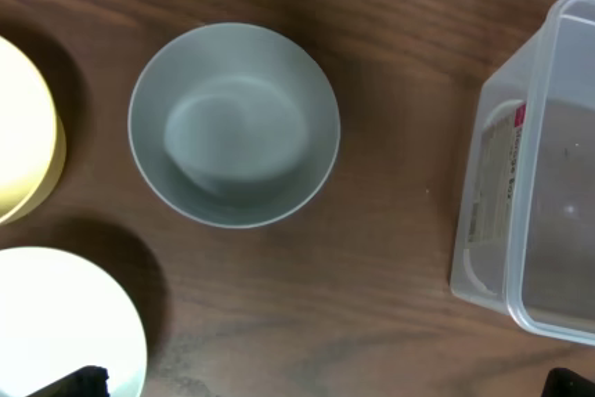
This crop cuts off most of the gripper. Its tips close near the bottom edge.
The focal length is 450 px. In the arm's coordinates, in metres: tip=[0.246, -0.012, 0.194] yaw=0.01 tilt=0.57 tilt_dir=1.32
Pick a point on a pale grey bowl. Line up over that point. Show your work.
Pale grey bowl: at (234, 115)
Where the gripper would land: (264, 311)
Offset right in the picture ≈ -0.023 m
Offset up in the picture ≈ 0.130 m
Picture right, in the arm's axes = (cos(yaw), sin(yaw)) = (cos(0.01), sin(0.01)) = (1.000, 0.010)
Picture up, in the arm's axes = (-sin(yaw), cos(yaw)) = (-0.010, 1.000)
Move = offset right * picture right + offset up * picture up = -0.023 * (1.000, 0.010) + 0.130 * (-0.010, 1.000) = (-0.024, 0.130) m
New position = tip + move = (0.246, -0.012) + (-0.024, 0.130) = (0.222, 0.118) m
Distance to move = sqrt((-0.024)^2 + 0.130^2) = 0.132 m
Lined up before moving (within 0.02 m)? 0.132 >= 0.02, so no
